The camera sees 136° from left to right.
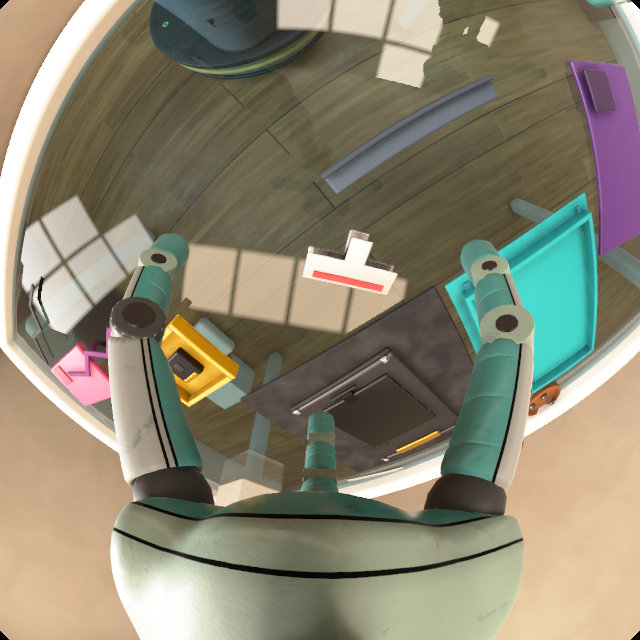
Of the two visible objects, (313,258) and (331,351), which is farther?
(331,351)

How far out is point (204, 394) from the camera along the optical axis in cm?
36.2

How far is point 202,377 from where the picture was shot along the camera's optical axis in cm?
37.0

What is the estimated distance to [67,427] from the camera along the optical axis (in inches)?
42.55

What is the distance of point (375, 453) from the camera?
46.5 cm

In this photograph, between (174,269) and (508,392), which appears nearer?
(508,392)

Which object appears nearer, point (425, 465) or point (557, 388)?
point (557, 388)

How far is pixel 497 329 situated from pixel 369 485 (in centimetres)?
66.1

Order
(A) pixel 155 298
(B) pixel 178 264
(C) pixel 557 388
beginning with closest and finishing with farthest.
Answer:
1. (A) pixel 155 298
2. (B) pixel 178 264
3. (C) pixel 557 388

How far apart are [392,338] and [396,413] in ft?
0.453

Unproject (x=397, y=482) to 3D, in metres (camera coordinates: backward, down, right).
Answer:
(-0.541, 0.386, 0.184)

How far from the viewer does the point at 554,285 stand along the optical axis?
10.40 inches

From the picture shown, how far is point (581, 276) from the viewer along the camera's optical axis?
0.252 m

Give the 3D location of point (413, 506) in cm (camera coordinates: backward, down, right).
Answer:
(-161.2, 141.4, 70.9)

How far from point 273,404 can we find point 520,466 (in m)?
1.906

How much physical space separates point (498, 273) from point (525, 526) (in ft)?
6.551

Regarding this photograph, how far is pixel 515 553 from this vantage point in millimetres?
26

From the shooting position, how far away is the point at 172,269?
3.57 inches

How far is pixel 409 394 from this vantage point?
1.158ft

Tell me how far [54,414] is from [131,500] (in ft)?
2.483

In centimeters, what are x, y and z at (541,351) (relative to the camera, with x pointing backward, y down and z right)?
(-33.1, 5.1, 36.0)

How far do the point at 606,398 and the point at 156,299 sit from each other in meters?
2.345

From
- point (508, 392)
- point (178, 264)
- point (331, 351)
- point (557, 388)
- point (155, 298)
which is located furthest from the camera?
point (557, 388)
